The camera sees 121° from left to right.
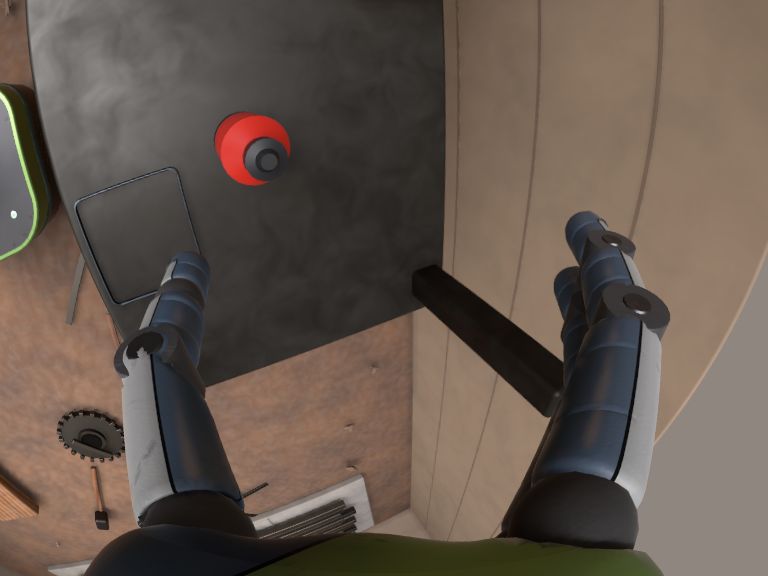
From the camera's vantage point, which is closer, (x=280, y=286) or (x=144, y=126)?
(x=144, y=126)

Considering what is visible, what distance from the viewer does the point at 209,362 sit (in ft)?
1.527

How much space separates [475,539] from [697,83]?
8.598 feet

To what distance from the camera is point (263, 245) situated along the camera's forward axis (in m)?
0.428

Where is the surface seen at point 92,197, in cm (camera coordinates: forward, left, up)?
(29.4, 31.3, 9.7)

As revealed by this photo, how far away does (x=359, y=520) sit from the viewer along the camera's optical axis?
2.773 m

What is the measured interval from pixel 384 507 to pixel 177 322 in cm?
355.1

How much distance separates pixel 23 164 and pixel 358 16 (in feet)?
2.948

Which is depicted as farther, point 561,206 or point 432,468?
point 432,468

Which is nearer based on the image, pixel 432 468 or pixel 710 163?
pixel 710 163

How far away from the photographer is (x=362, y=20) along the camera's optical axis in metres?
0.343

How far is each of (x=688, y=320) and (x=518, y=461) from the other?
1.003m

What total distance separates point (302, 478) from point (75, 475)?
1432 mm

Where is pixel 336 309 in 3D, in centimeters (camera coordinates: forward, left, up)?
(53.2, 7.0, -3.2)

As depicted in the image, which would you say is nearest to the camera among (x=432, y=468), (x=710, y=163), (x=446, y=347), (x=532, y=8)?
(x=710, y=163)

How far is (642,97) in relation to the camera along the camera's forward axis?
532 millimetres

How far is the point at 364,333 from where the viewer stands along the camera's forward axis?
5.739ft

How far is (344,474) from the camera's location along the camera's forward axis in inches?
91.75

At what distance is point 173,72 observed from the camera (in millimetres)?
280

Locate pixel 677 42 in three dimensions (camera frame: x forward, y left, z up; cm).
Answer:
(40.7, -55.0, 46.0)

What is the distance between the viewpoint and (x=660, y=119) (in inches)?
20.34

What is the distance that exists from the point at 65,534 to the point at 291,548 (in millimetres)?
2987

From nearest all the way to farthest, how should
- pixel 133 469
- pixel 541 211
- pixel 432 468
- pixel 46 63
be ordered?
pixel 133 469
pixel 46 63
pixel 541 211
pixel 432 468
